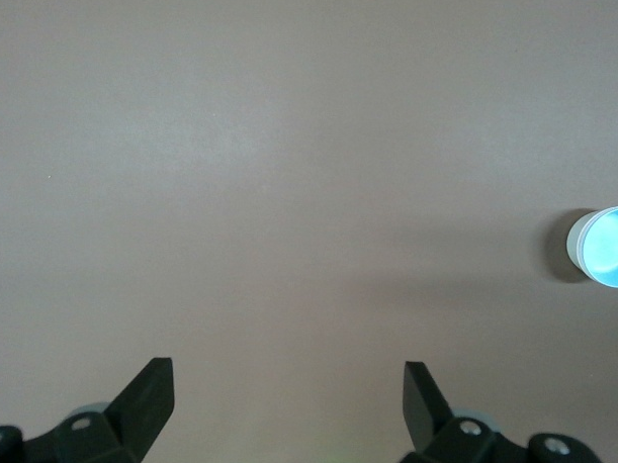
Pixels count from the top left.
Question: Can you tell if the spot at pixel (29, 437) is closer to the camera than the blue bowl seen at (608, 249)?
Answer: No.

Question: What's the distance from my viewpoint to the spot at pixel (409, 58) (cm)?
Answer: Roughly 58.9 cm from the viewpoint.

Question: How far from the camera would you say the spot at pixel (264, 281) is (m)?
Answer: I'd say 0.644 m.

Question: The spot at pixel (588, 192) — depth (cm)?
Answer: That's 60.2 cm.

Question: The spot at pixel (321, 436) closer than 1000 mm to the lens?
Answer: Yes.

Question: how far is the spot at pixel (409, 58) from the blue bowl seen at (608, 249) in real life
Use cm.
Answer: Somewhere around 42.1 cm.

